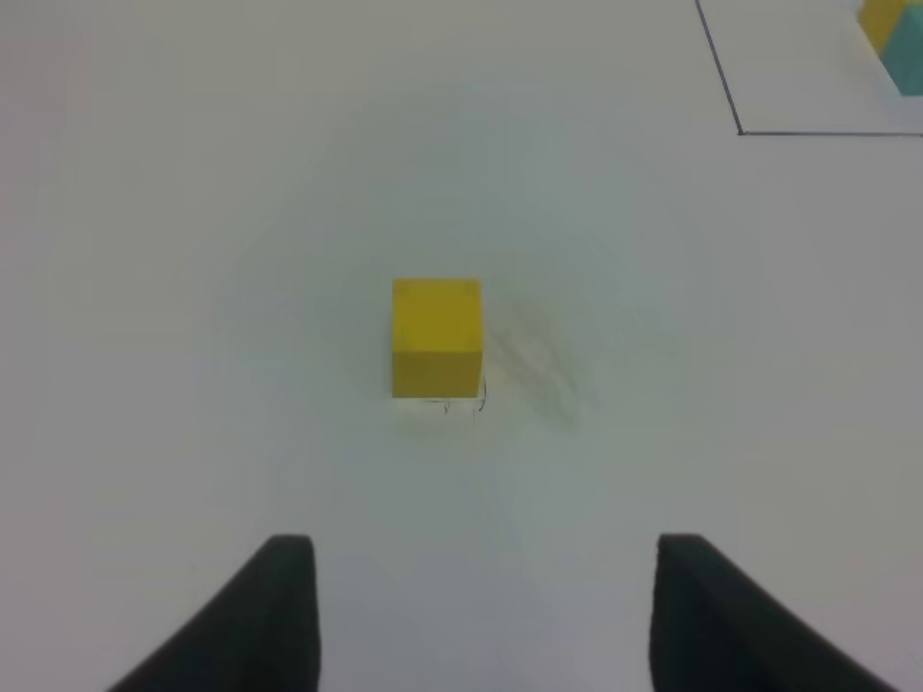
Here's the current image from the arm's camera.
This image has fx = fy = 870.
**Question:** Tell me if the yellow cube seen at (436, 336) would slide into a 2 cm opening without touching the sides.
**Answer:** No.

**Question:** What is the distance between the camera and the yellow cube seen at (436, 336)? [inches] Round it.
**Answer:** Approx. 15 in.

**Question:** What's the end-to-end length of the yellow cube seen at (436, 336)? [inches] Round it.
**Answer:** Approx. 2 in.

